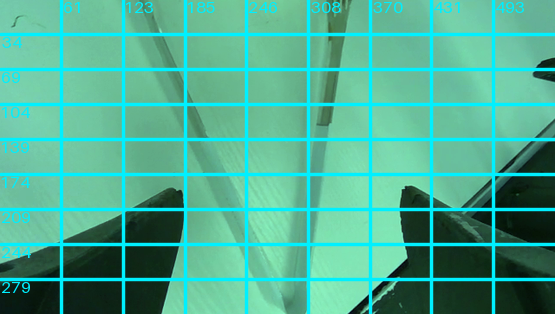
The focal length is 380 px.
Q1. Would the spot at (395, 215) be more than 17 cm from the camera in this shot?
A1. Yep

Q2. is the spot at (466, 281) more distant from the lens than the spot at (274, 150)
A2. Nope

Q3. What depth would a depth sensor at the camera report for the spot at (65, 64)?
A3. 24.8 cm

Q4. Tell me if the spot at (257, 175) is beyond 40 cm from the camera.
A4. Nope

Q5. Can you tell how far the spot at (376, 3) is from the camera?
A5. 33.4 cm

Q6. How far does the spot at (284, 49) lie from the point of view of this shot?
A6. 30.1 cm

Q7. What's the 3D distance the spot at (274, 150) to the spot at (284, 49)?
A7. 8.3 cm

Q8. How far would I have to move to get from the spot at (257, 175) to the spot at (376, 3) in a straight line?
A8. 19.3 cm

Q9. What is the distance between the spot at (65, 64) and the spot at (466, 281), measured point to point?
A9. 25.9 cm

